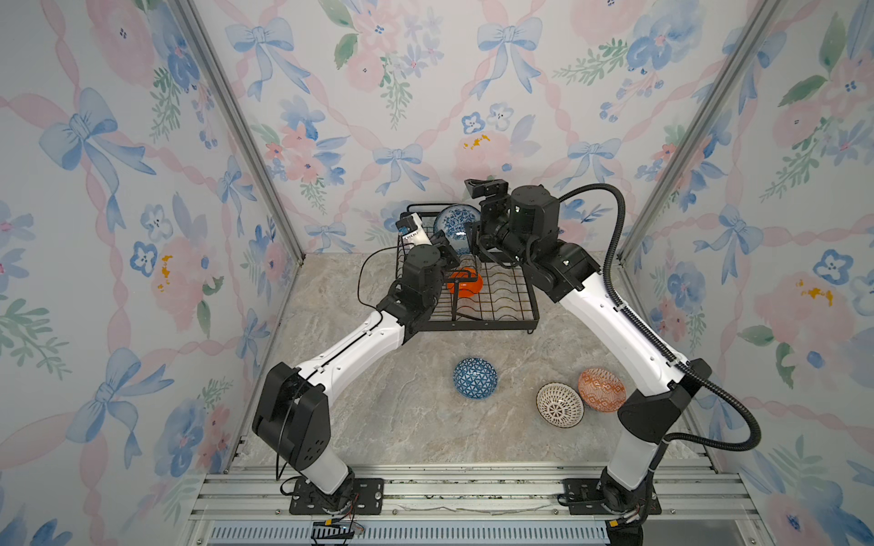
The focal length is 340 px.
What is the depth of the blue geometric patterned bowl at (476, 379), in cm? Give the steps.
Endpoints: (454, 379), (498, 379)
True span: about 11.8 cm
Apparent span = 498 - 454 = 44 px
Depth = focal length * true span / apparent span = 340 * 11.8 / 44 = 91.2 cm
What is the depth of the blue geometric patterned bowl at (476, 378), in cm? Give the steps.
Endpoints: (476, 357), (476, 400)
True span: about 10.9 cm
Apparent span = 400 - 357 = 43 px
Depth = focal length * true span / apparent span = 340 * 10.9 / 43 = 86.2 cm
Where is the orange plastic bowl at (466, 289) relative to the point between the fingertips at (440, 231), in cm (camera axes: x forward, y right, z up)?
30.4, 8.1, -13.1
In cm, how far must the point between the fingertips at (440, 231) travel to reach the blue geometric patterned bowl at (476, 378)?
41.1
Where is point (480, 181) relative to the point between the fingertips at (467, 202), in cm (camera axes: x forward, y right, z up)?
-5.3, 2.1, 2.4
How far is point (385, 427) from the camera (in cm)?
85.6
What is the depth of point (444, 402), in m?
0.897
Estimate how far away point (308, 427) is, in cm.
43.0
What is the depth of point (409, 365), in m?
0.961
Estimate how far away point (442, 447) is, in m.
0.824
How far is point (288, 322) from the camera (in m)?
1.049
